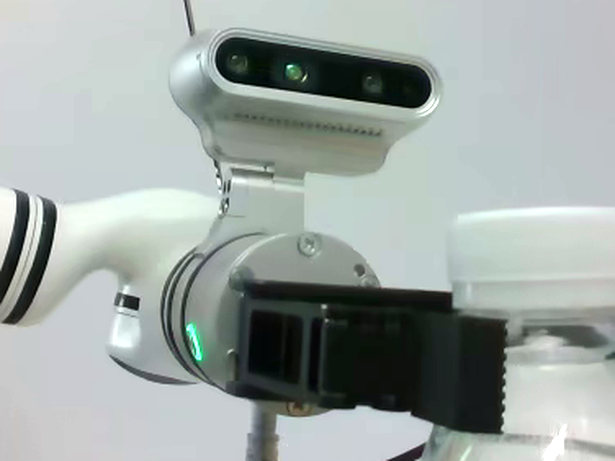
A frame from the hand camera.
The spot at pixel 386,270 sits 78.3 centimetres from the camera.
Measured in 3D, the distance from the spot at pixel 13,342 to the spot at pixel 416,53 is 37.6 centimetres.
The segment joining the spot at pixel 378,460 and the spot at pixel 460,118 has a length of 27.8 centimetres.
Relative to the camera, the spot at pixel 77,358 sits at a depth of 74.9 centimetres.
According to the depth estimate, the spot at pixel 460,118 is 78.3 centimetres from the camera.
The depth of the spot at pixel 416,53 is 77.3 centimetres.
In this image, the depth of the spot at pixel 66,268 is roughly 40.2 centimetres.
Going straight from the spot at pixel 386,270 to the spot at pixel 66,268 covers 41.3 centimetres.
